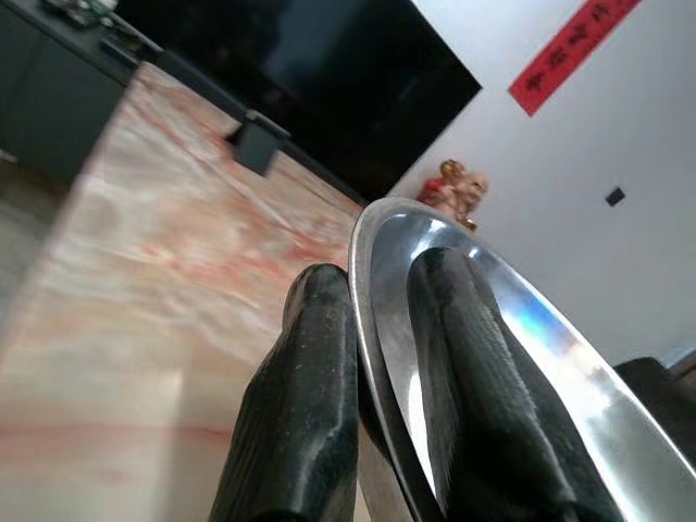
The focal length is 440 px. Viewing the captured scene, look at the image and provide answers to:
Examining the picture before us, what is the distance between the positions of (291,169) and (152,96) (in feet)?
1.004

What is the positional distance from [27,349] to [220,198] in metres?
0.362

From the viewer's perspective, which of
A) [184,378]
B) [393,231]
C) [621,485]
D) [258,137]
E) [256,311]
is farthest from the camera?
[258,137]

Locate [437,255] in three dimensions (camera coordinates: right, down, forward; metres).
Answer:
(0.019, -0.001, 0.101)

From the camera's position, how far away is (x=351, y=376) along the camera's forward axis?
64 millimetres

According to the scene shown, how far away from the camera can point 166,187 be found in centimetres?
50.3

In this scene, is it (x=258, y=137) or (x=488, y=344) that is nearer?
(x=488, y=344)

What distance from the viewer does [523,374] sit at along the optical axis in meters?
0.062

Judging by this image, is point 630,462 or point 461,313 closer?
point 461,313

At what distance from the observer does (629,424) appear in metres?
0.198

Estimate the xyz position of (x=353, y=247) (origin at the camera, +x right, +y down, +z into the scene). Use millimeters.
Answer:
(0, -3, 106)

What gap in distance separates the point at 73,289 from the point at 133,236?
103 millimetres

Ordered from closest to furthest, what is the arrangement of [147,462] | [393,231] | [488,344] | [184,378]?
[488,344] < [393,231] < [147,462] < [184,378]

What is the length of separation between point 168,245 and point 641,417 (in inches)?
15.01

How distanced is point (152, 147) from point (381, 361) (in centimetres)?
57.9

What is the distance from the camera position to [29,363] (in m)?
0.234

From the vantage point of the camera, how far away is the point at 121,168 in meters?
0.471

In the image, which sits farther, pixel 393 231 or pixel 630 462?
pixel 630 462

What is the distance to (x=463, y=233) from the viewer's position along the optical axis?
0.196 meters

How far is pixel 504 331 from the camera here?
2.75 inches

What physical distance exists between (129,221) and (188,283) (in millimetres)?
84

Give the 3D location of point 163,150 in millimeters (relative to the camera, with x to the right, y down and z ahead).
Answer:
(-249, -146, 579)

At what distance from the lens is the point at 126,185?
1.475ft
